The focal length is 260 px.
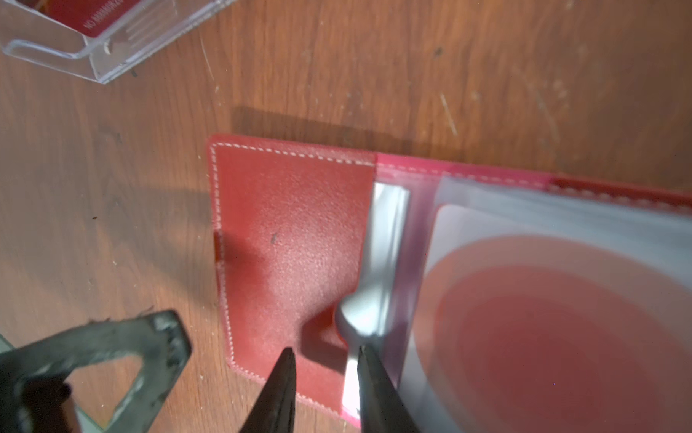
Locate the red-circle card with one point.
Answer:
[550,327]

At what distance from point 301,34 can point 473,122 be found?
57 mm

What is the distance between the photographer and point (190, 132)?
0.106 meters

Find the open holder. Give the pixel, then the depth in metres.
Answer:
[292,238], 0.088 metres

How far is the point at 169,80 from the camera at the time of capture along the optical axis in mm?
103

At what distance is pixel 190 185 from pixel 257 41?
6.6 cm

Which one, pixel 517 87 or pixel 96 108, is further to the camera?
pixel 96 108

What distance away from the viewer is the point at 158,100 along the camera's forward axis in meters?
0.108

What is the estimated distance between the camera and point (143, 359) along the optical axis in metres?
0.072

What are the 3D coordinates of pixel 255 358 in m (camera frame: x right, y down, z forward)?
(-0.040, 0.058, 0.110)

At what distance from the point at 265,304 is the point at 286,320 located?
0.011m

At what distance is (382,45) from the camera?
0.239 ft

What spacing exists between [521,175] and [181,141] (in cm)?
12.5

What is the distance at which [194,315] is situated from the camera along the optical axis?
13.6 centimetres

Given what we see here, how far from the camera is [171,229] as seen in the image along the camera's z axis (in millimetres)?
126

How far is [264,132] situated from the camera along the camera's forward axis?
0.304ft

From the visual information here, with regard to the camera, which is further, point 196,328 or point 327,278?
point 196,328

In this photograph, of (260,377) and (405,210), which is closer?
(405,210)

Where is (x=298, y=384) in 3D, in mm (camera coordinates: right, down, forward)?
(-20, 64, 104)
